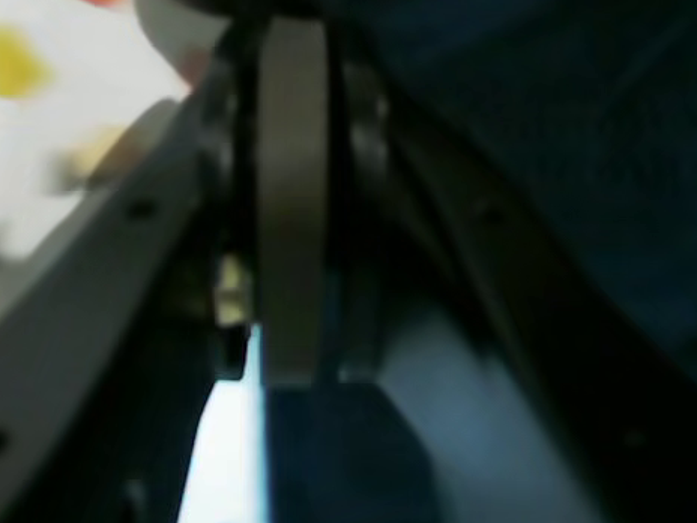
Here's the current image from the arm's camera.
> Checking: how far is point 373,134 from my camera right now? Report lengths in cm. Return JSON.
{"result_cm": 9.5}
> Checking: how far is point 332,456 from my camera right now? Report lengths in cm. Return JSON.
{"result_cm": 14.2}
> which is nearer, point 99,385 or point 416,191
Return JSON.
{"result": "point 99,385"}
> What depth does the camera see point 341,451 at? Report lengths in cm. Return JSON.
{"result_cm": 14.2}
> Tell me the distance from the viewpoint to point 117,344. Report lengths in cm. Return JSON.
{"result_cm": 6.7}
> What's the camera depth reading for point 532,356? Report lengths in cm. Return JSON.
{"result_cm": 6.7}
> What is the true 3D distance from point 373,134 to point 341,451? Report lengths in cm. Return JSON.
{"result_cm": 6.6}
